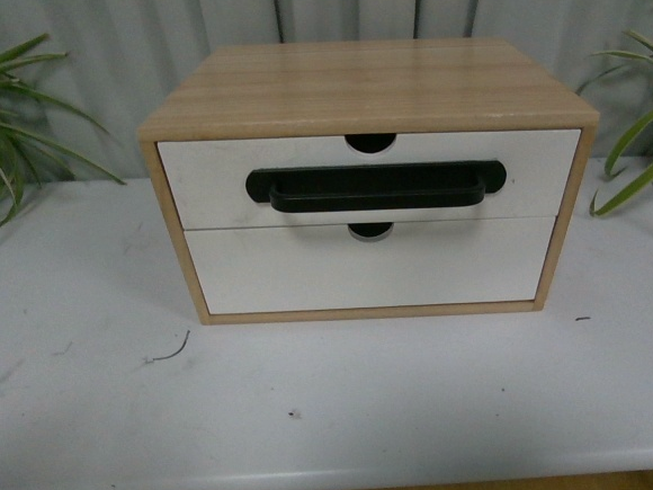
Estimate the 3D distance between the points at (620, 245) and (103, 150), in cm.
72.9
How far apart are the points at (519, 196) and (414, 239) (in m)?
0.10
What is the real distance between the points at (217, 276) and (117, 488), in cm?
17.2
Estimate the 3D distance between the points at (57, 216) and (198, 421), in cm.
44.1
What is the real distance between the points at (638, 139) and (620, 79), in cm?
8.9
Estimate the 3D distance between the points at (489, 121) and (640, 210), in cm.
36.2
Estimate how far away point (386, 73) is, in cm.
53.3
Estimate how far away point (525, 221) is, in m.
0.36
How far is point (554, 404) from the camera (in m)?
0.37
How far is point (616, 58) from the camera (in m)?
0.60
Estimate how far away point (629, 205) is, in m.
0.58
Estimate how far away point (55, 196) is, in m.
0.62
